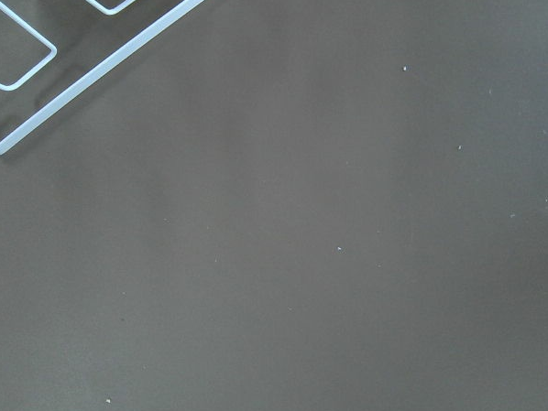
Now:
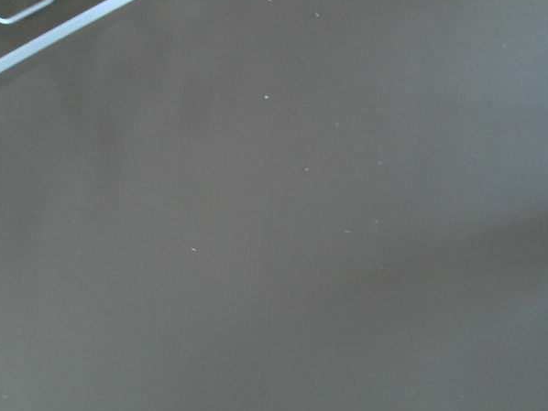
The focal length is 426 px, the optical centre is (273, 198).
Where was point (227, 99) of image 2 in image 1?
[362, 74]
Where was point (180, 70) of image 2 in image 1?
[306, 47]
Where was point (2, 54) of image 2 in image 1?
[109, 50]
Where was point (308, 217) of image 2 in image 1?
[465, 202]
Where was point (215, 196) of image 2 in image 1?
[356, 187]
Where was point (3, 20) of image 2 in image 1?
[108, 11]
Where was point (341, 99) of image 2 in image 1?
[495, 61]
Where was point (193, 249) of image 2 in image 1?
[336, 248]
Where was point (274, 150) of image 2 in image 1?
[420, 128]
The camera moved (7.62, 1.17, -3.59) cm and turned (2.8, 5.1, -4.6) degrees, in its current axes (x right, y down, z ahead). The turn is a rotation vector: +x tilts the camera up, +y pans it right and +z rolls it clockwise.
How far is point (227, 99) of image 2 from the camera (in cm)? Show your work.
Match in image 1: (362, 74)
Lens distortion: small
Corrected for the turn = (362, 74) rotated by (-2.8, -5.1, 4.6) degrees = (331, 104)
Parallax in x = 331 − 227 = 104 px
Pixels from centre = 331 − 273 = 58 px
Depth = (focal length × move right − pixels from centre × move ahead) ÷ parallax = (426 × 7.62 − 58 × (-3.59)) ÷ 104 = (3246.12 − (-208.22)) ÷ 104 = 3454.34 ÷ 104 = 33.2 cm
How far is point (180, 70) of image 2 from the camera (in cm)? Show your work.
Match in image 1: (306, 47)
Lens distortion: small
Corrected for the turn = (306, 47) rotated by (-2.8, -5.1, 4.6) degrees = (279, 72)
Parallax in x = 279 − 180 = 99 px
Pixels from centre = 279 − 273 = 6 px
Depth = (focal length × move right − pixels from centre × move ahead) ÷ parallax = (426 × 7.62 − 6 × (-3.59)) ÷ 99 = (3246.12 − (-21.54)) ÷ 99 = 3267.66 ÷ 99 = 33.0 cm
